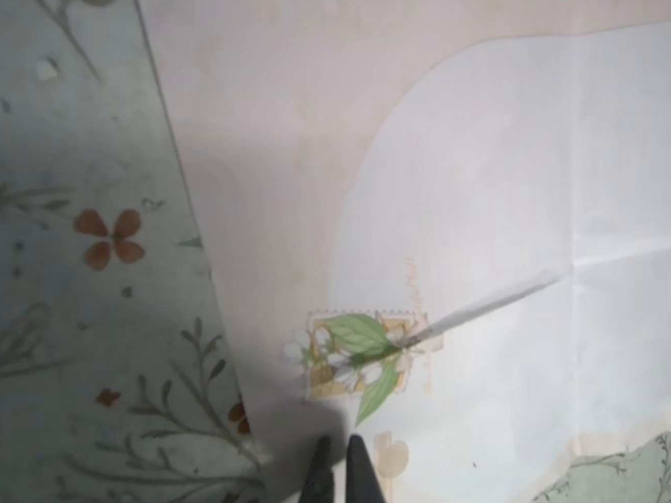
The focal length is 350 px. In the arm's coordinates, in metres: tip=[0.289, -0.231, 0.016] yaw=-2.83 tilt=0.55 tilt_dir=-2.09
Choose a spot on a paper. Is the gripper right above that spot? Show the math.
Paper: at (426, 147)
Spot straight below the gripper: (331, 451)
Gap right in the picture ≈ 0.029 m
Gap up in the picture ≈ 0.080 m
Picture right, in the arm's axes = (cos(yaw), sin(yaw)) = (cos(-2.83), sin(-2.83)) = (-0.952, -0.307)
Picture up, in the arm's axes = (-sin(yaw), cos(yaw)) = (0.307, -0.952)
Move = gap right · picture right + gap up · picture up = 0.029 · (-0.952, -0.307) + 0.080 · (0.307, -0.952) = (-0.003, -0.085) m
New position = tip + move = (0.289, -0.231) + (-0.003, -0.085) = (0.286, -0.316) m
Length of the move = √((-0.003)² + (-0.085)²) = 0.085 m
Lined up (within 0.02 m)? 0.085 ≥ 0.02, so no
